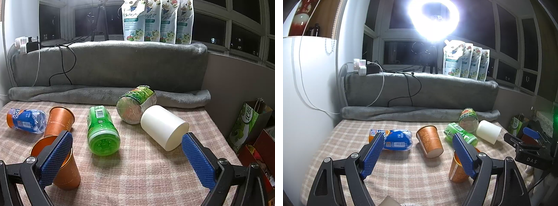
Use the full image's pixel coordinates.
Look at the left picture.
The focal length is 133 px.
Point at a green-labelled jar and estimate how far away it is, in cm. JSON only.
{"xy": [136, 104], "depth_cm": 31.4}
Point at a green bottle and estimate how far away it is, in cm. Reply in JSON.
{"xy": [101, 128], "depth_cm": 24.0}
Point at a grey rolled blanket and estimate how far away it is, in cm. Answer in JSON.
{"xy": [104, 93], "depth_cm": 43.0}
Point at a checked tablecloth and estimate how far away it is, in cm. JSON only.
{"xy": [136, 184], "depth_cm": 19.3}
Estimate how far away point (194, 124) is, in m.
0.336
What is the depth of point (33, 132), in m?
0.298
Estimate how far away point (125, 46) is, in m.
0.401
